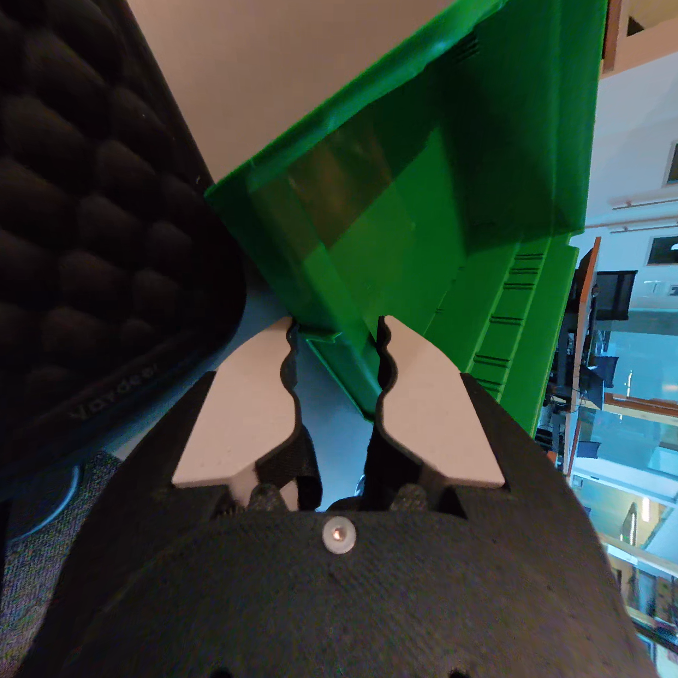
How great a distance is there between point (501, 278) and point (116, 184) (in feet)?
0.938

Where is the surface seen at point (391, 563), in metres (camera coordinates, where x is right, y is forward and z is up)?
(0.008, 0.046, -0.037)

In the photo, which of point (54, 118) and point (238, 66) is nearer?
point (54, 118)

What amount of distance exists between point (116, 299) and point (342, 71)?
0.574 ft

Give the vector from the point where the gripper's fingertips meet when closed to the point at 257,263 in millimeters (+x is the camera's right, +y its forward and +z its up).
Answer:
(-29, -41, 19)

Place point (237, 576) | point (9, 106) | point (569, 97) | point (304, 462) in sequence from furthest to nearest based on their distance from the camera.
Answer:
point (569, 97)
point (304, 462)
point (9, 106)
point (237, 576)

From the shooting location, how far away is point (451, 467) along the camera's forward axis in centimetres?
6.5

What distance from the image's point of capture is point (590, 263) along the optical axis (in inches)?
75.06

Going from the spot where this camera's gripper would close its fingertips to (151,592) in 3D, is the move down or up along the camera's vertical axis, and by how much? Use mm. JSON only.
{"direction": "down", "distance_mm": 47}

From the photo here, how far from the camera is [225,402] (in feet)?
0.266

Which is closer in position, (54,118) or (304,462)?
(54,118)

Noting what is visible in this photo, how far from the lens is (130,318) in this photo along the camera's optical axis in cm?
8.9

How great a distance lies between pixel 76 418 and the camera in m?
0.082

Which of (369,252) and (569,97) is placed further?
(569,97)

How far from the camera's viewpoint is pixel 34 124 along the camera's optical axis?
6.9 centimetres

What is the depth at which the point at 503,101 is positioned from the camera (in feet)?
0.771

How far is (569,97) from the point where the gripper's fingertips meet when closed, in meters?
0.258

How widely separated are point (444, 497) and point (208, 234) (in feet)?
0.362

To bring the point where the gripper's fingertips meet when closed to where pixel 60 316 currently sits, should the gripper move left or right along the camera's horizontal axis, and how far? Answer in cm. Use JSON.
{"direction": "left", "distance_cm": 7.5}

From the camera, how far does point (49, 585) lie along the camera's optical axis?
652mm

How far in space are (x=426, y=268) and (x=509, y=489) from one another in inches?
8.66

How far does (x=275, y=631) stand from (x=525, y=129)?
1.125 ft

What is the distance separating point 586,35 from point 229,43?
0.781 ft

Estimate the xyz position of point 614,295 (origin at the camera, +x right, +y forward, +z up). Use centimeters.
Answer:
(239.9, 247.6, 37.7)

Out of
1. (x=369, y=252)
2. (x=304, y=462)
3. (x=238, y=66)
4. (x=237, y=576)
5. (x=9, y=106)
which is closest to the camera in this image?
(x=237, y=576)

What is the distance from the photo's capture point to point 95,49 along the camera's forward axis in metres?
0.076

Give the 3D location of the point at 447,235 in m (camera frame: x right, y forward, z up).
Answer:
(0.107, 0.279, 0.102)
